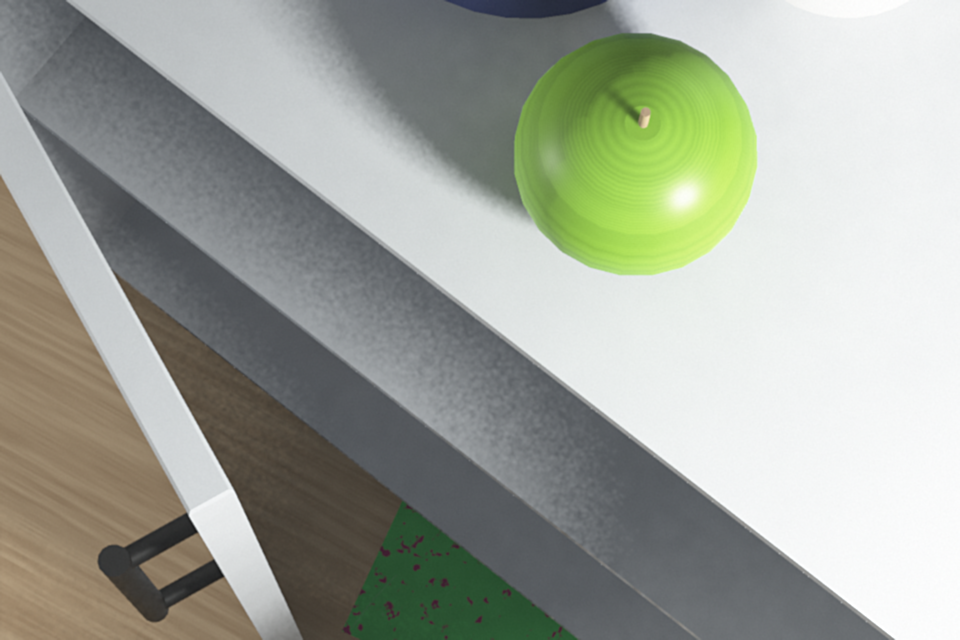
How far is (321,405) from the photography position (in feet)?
4.158

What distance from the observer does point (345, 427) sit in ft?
4.151

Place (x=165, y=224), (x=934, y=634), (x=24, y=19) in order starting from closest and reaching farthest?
(x=934, y=634) → (x=24, y=19) → (x=165, y=224)

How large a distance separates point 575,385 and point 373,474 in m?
0.484

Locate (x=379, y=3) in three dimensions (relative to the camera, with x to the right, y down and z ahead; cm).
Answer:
(-2.9, -9.0, 80.8)

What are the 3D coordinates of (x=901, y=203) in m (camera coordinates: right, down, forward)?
(0.119, -0.033, 0.797)

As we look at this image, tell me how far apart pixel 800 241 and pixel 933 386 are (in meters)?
0.055

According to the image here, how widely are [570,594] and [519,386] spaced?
0.802ft

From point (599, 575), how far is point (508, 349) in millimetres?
248

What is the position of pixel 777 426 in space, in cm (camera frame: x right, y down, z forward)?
(8.2, 2.9, 78.3)

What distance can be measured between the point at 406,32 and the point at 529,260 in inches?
2.96

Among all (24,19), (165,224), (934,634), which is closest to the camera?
(934,634)

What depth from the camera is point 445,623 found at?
1253 mm

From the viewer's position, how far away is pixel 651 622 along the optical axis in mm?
1248

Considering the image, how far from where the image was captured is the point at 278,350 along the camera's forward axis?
4.175 ft

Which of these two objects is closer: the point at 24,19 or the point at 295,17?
the point at 295,17

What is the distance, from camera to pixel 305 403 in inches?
49.90

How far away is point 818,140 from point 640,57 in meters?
0.078

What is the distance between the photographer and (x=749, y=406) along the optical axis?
78.4 cm

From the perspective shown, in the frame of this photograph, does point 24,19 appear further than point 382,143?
Yes

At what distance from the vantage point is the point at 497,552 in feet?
4.114

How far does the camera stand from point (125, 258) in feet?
4.202

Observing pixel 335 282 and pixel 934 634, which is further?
pixel 335 282
